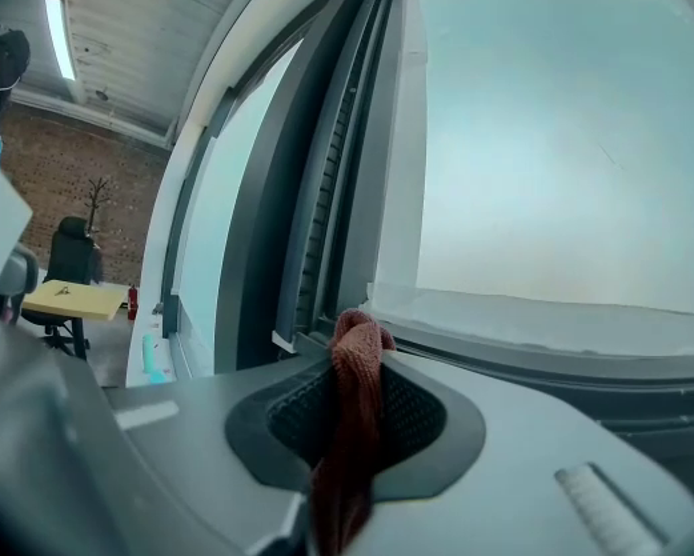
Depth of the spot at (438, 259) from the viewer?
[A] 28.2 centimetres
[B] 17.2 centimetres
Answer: [B] 17.2 centimetres
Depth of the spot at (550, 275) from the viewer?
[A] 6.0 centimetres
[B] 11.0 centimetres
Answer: [B] 11.0 centimetres
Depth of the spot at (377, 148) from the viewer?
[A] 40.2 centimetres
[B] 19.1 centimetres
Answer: [B] 19.1 centimetres
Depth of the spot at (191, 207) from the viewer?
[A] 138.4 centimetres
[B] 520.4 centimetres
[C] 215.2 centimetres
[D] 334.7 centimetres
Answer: [A] 138.4 centimetres
